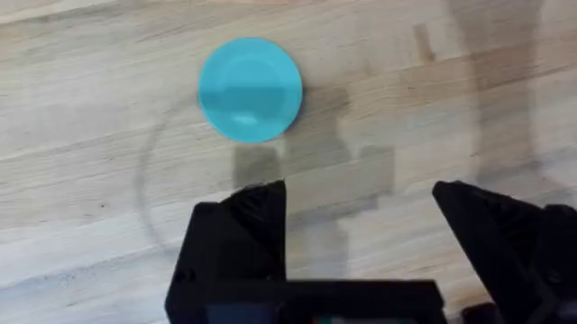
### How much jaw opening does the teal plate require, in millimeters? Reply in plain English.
Side to side, the width of the teal plate is about 117 mm.

